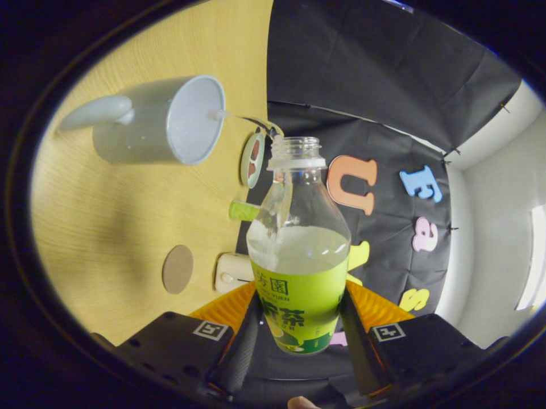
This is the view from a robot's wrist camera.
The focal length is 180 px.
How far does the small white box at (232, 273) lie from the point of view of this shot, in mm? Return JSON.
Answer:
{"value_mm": 486}
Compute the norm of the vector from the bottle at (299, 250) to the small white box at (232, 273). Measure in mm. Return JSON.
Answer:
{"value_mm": 464}
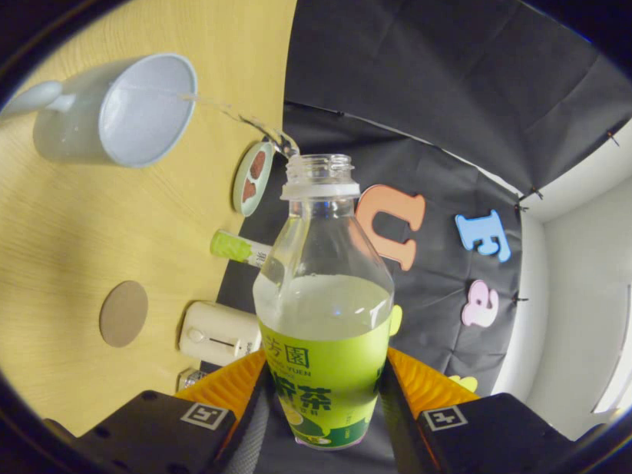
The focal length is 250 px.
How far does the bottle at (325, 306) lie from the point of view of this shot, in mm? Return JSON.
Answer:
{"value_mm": 90}
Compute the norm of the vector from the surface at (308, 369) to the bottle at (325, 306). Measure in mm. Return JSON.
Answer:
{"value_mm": 34}
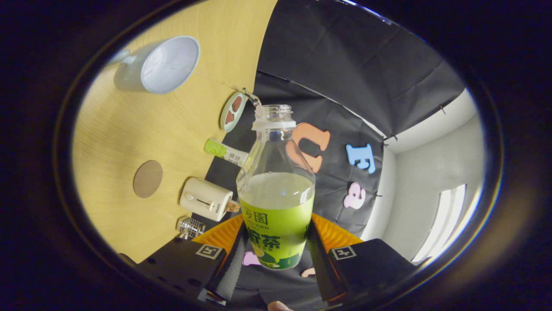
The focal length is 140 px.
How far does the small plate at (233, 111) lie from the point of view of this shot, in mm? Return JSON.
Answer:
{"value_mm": 667}
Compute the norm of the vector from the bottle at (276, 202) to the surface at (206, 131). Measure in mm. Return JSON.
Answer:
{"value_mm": 597}
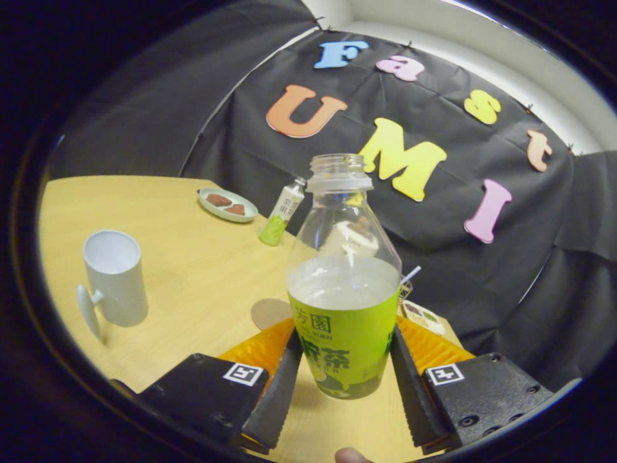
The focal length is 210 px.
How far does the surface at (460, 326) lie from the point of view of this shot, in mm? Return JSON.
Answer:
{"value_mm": 642}
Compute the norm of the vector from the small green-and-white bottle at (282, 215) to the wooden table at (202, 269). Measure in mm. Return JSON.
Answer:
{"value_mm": 284}
